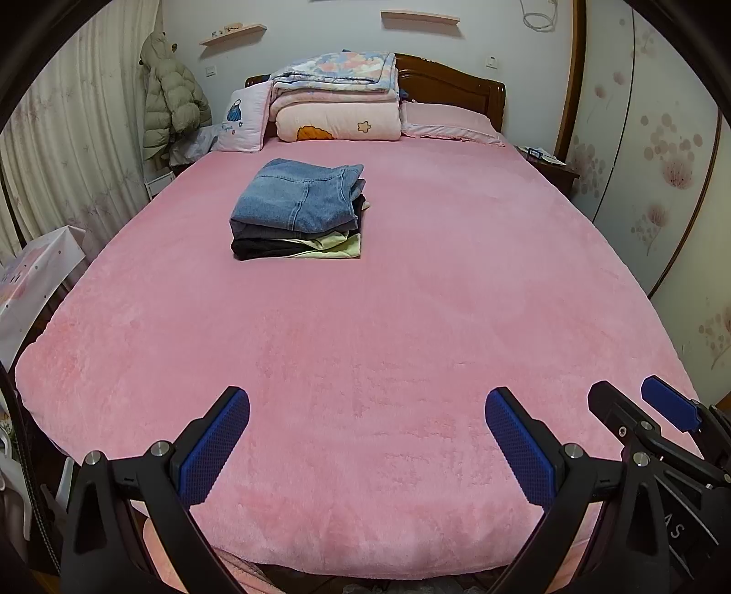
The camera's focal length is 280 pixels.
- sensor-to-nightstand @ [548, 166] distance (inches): 52.5
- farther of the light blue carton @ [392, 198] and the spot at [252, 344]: not in view
